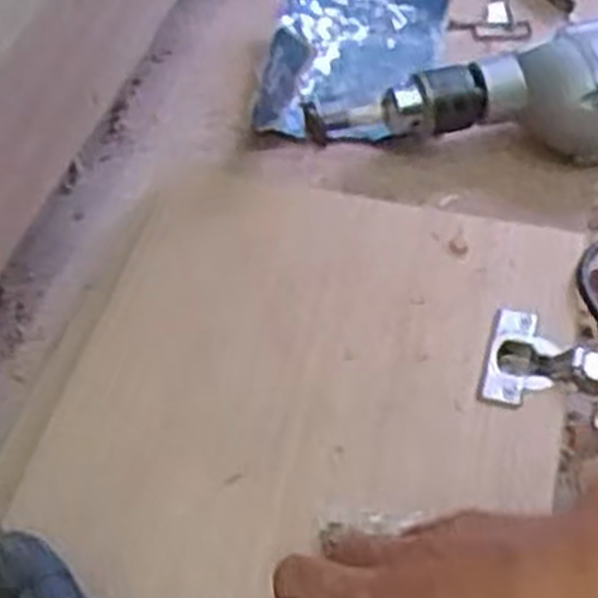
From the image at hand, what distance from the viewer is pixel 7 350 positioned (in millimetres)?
634

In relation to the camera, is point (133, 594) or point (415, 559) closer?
point (415, 559)

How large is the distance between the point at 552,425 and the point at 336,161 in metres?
0.25

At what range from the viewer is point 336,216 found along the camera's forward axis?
2.068 ft

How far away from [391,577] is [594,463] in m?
0.23

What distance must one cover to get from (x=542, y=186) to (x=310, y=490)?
292 mm

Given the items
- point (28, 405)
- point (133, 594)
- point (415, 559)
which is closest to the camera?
point (415, 559)

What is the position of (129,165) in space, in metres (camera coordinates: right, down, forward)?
(-0.109, -0.086, 0.732)

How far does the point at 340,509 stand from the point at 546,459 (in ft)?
0.34

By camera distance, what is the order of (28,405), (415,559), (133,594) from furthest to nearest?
(28,405)
(133,594)
(415,559)

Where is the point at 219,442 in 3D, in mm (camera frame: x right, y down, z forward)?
(-38, 69, 541)

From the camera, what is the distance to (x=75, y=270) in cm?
68.2

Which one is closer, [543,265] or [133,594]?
[133,594]

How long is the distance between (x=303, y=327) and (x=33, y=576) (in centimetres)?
19.4

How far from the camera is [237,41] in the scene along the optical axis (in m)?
0.81

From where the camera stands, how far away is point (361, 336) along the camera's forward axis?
0.58 metres

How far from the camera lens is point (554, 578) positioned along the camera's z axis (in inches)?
13.75

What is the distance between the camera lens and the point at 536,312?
0.58 m

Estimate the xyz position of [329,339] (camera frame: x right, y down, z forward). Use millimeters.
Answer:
(16, 21, 579)

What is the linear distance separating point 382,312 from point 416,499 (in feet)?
0.36

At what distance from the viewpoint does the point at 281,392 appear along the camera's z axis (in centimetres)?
56.0

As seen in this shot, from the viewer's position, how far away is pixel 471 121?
2.302 ft

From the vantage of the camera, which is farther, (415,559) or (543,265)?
(543,265)
